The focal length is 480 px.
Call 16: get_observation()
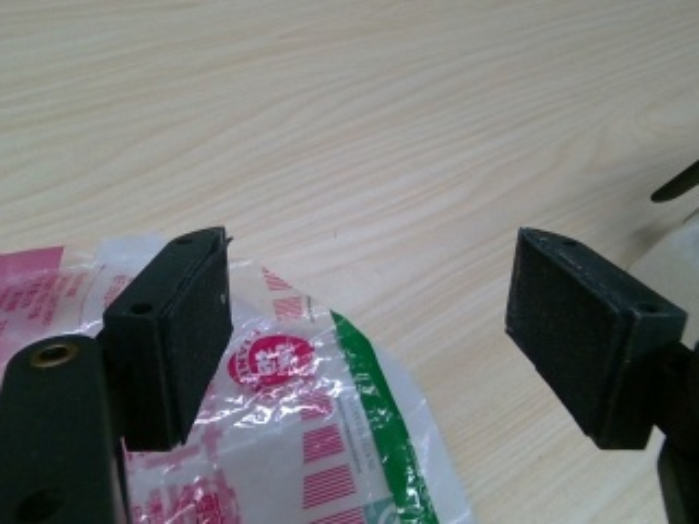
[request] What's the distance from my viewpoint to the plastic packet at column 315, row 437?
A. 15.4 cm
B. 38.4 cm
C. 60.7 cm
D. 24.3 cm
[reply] A
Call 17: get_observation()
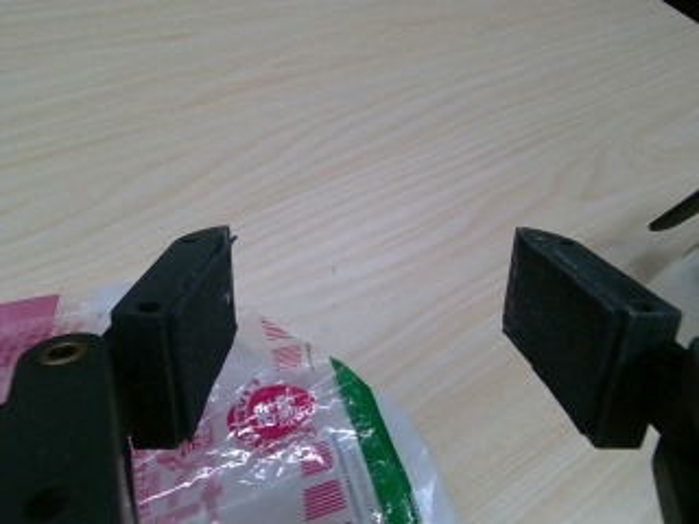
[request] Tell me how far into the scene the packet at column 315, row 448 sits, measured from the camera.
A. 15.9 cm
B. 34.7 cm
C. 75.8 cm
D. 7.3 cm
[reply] A
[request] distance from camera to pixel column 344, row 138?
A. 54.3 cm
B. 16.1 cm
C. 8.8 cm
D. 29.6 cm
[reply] D
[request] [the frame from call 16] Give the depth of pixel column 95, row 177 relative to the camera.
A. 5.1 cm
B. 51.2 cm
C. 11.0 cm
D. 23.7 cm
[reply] D
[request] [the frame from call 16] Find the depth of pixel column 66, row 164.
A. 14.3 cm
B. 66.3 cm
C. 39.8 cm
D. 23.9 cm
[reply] D
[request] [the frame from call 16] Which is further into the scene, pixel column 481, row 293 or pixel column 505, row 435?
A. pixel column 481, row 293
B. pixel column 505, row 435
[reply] A
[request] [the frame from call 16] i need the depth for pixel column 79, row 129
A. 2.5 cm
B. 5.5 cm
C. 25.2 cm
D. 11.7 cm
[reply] C
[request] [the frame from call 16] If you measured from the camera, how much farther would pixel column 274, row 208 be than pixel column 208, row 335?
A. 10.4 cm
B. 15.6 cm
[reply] B
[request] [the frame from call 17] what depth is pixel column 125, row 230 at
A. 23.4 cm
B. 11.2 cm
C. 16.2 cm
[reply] A
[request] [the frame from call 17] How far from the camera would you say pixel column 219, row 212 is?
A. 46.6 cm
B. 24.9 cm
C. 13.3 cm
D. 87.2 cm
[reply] B
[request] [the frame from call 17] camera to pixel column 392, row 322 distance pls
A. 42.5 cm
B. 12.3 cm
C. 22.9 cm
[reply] C
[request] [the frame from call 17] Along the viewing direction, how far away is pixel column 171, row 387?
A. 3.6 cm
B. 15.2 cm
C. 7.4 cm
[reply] C
